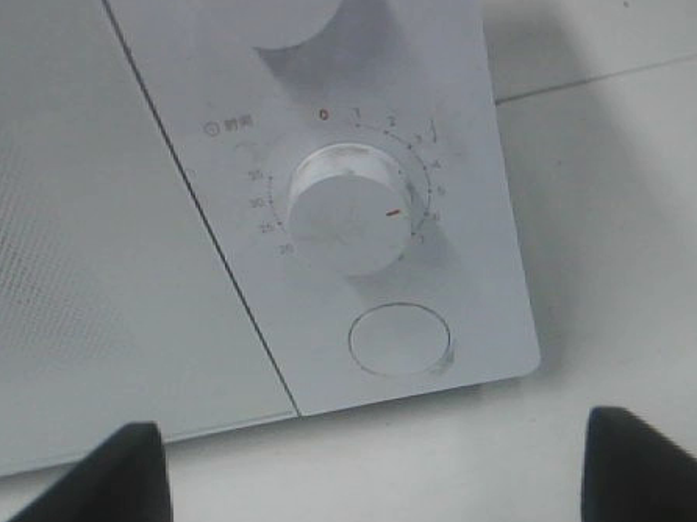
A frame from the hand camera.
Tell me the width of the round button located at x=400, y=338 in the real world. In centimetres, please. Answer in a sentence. From the image, the width of the round button located at x=400, y=338 is estimated at 3.5 centimetres.
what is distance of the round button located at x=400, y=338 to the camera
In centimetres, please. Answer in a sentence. The round button located at x=400, y=338 lies at roughly 26.8 centimetres from the camera.
